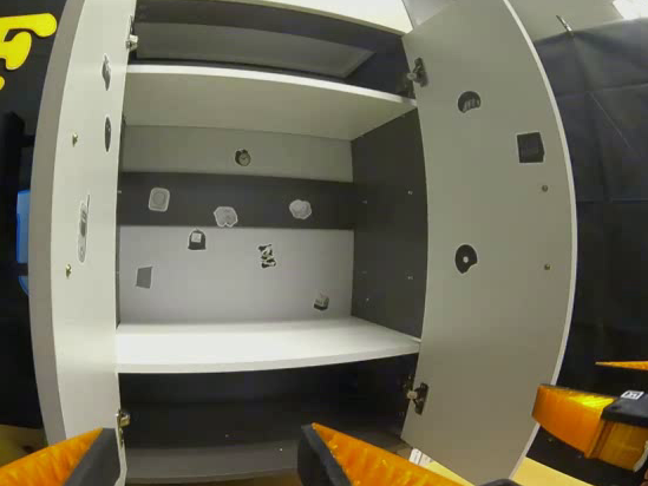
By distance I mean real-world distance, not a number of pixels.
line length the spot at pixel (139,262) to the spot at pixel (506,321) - 25 inches
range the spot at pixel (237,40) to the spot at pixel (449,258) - 23 inches
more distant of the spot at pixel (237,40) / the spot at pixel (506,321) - the spot at pixel (237,40)
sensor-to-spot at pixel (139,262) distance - 26 inches
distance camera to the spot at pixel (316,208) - 31 inches
